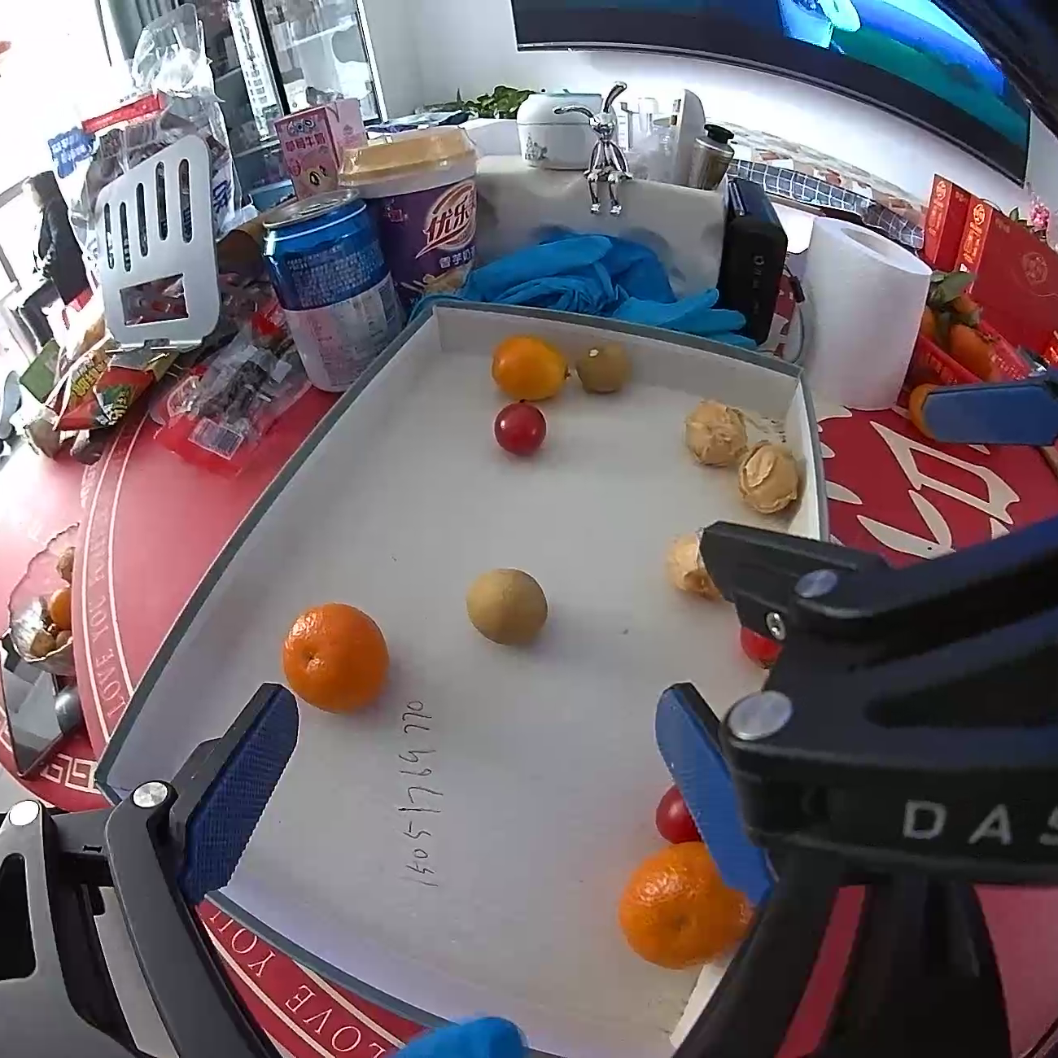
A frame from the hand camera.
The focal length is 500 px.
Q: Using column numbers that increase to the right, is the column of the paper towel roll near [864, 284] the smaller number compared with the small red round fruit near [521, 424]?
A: No.
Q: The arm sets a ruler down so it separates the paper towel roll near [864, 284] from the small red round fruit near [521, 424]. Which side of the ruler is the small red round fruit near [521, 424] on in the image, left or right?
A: Left.
